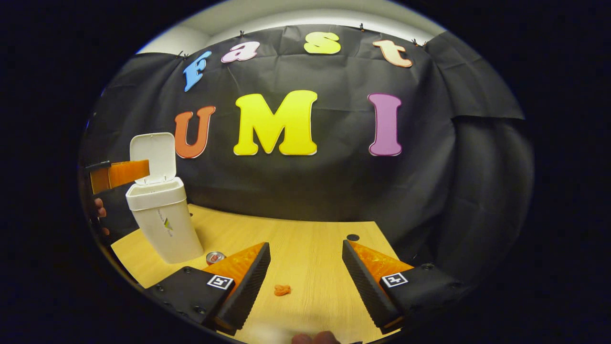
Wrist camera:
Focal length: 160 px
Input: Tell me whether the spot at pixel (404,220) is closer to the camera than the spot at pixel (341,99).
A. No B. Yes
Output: A.
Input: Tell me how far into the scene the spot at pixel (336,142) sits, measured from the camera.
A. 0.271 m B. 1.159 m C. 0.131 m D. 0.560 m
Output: D.
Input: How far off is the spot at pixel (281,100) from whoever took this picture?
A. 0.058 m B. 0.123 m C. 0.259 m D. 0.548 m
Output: D.
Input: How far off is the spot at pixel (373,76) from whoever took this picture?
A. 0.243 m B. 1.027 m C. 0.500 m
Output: C.
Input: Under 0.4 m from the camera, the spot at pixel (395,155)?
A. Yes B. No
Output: B.
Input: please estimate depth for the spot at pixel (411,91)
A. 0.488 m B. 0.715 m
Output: A.
